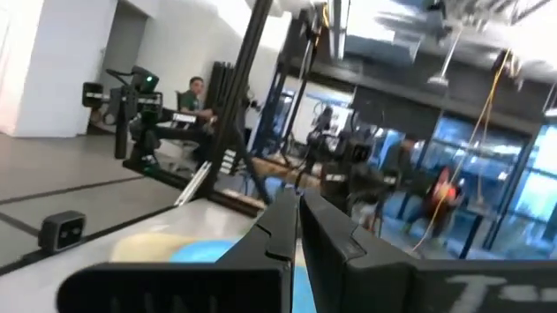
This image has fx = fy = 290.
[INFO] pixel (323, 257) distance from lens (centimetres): 7.3
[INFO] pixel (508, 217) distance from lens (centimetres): 404.7
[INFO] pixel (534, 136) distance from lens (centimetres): 395.5
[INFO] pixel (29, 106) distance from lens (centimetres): 319.9
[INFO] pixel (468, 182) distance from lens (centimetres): 410.7
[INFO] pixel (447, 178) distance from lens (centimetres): 412.5
